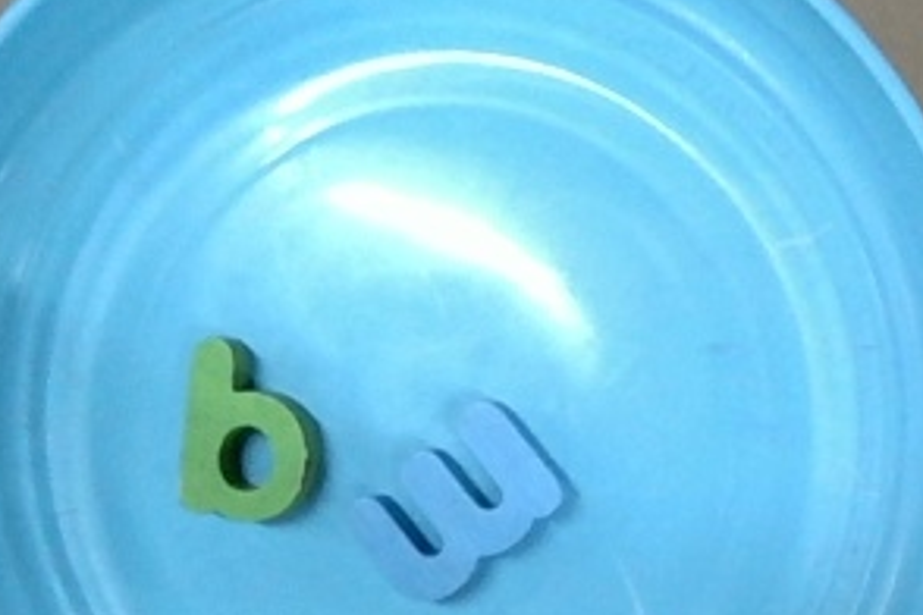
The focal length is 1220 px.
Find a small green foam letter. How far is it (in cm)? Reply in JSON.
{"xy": [230, 415], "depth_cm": 22.2}
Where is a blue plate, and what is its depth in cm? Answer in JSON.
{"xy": [459, 120], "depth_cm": 22.1}
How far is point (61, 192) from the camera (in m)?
0.221
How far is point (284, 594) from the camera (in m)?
0.229
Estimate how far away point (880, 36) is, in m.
0.221
